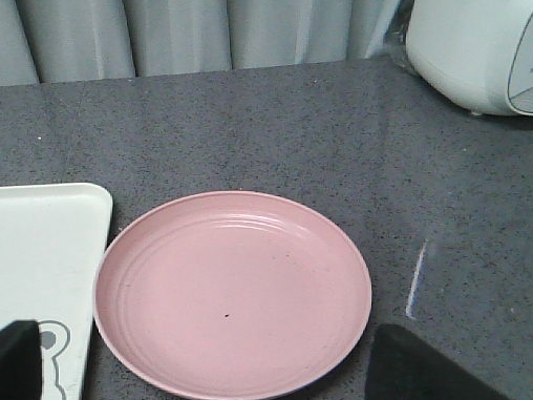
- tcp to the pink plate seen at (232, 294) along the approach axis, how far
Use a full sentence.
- In the pointing direction, the distance still to close between the jaws and the pink plate seen at (232, 294) is 24.4 centimeters.
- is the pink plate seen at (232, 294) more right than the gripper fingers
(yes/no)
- yes
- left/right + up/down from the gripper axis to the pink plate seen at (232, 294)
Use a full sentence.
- The sideways and vertical offset from the gripper's axis to the pink plate seen at (232, 294) is 2.0 centimeters right and 11.4 centimeters down.
